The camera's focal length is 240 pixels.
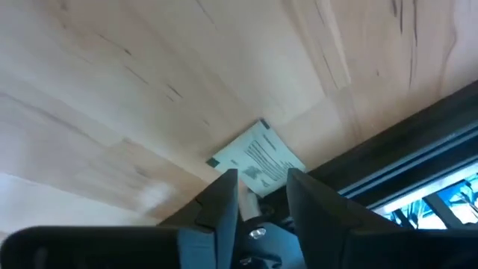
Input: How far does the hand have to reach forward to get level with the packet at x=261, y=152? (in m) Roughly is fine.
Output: 0.02
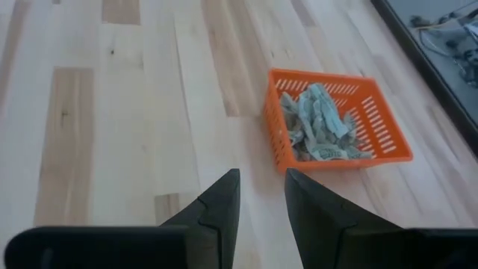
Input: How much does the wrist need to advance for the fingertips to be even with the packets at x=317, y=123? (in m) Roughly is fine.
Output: 0.15
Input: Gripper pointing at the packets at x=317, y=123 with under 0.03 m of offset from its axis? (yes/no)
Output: no
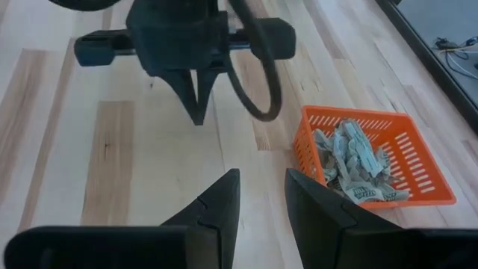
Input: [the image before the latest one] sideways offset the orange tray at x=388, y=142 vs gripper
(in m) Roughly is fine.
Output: right 0.16
